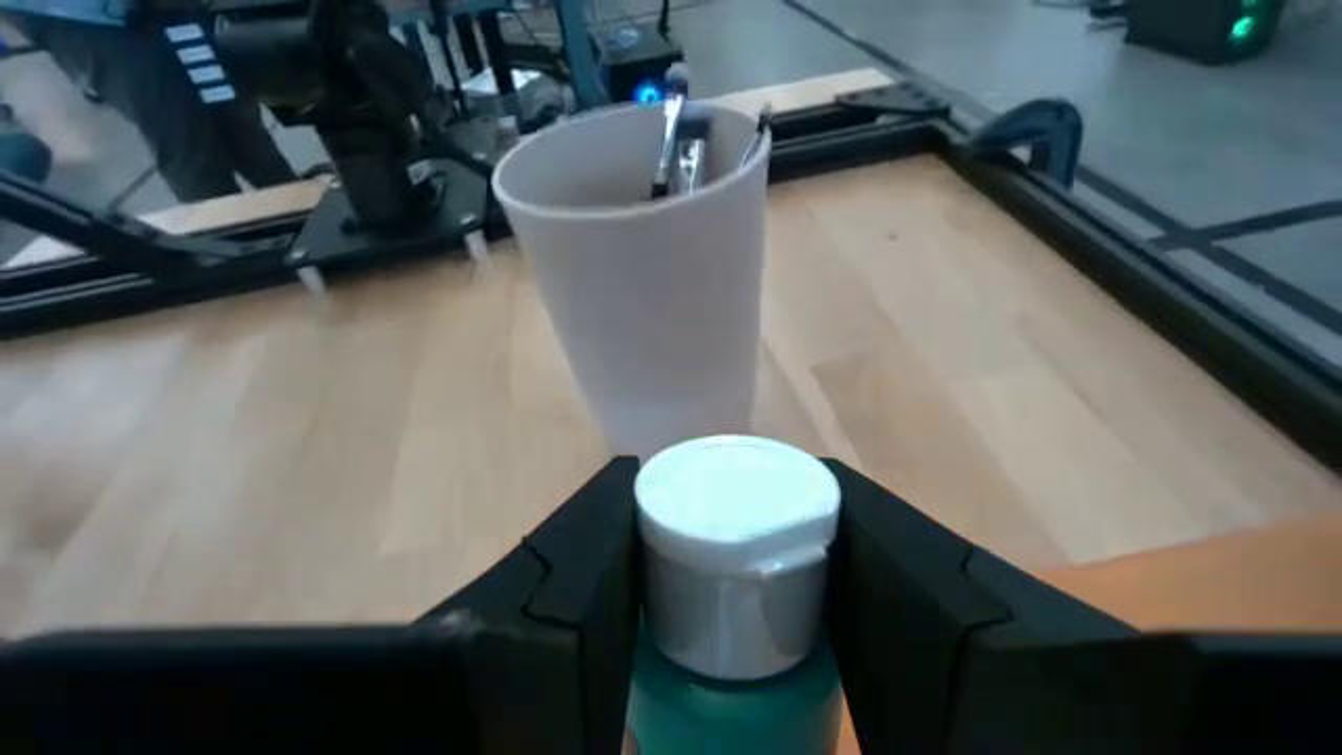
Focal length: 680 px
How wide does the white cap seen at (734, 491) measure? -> 2.5 cm
